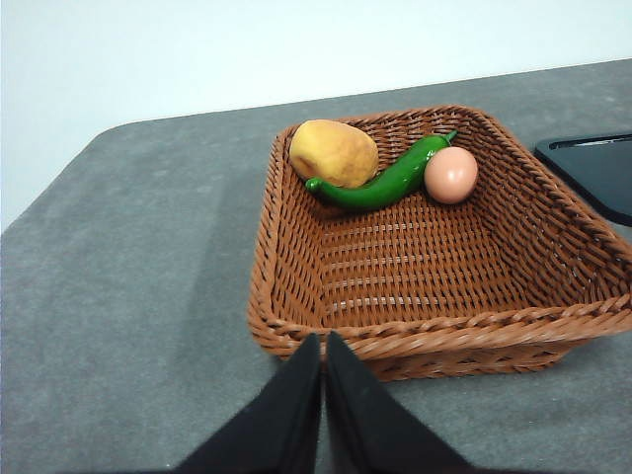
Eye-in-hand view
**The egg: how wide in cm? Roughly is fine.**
5 cm

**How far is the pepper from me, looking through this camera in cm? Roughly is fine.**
38 cm

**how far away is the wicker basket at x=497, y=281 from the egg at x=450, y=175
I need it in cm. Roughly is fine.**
10 cm

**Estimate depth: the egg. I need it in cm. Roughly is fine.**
36 cm

